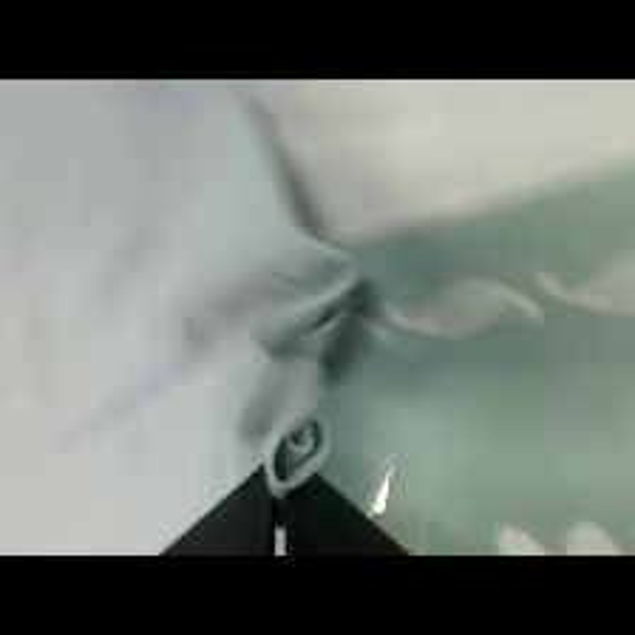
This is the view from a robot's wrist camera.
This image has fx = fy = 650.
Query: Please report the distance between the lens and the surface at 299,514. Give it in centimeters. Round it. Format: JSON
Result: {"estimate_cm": 16}
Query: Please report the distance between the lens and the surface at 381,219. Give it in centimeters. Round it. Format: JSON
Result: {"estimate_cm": 15}
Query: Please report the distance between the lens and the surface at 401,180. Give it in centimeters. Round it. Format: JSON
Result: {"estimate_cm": 15}
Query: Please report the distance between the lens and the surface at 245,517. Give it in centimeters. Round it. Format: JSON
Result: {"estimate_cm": 15}
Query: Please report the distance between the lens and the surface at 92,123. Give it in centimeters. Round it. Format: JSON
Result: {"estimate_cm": 19}
